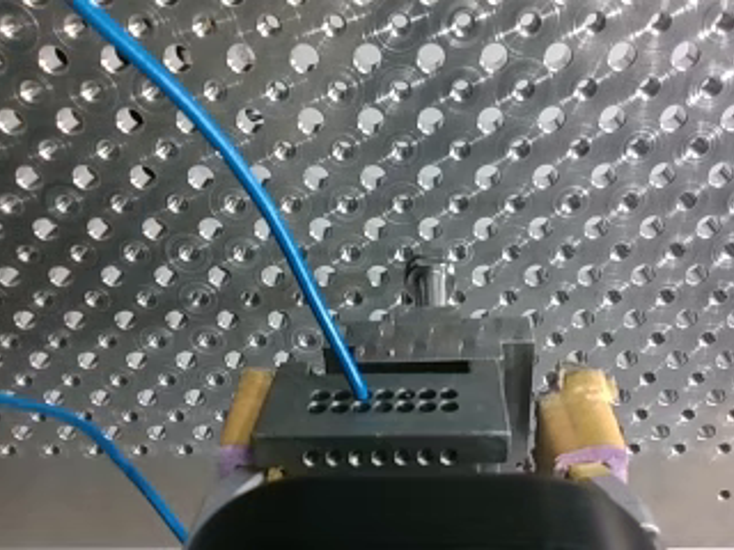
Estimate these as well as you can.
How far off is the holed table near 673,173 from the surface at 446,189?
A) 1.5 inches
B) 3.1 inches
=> B
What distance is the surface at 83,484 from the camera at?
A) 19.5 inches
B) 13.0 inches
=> B
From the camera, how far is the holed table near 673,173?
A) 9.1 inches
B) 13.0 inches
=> A
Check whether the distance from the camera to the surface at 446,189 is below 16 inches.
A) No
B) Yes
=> B
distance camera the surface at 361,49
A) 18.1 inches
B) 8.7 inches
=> B
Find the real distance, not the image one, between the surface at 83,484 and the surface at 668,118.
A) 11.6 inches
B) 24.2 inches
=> A
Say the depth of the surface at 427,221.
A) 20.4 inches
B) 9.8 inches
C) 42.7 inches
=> B
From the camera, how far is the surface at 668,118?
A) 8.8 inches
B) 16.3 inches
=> A
